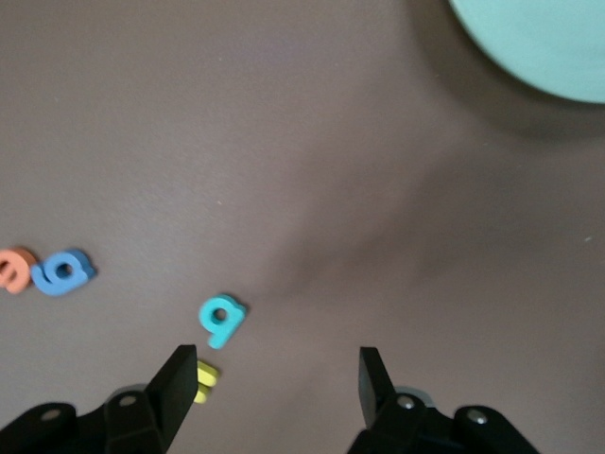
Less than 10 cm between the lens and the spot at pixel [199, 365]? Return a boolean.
False
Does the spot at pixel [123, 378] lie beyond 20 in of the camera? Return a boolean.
False
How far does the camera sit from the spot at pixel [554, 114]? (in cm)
21.4 cm
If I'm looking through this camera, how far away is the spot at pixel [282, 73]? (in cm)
21.5 cm
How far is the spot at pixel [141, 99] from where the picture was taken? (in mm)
218 mm
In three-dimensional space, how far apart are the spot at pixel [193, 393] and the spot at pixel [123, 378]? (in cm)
12.8 cm
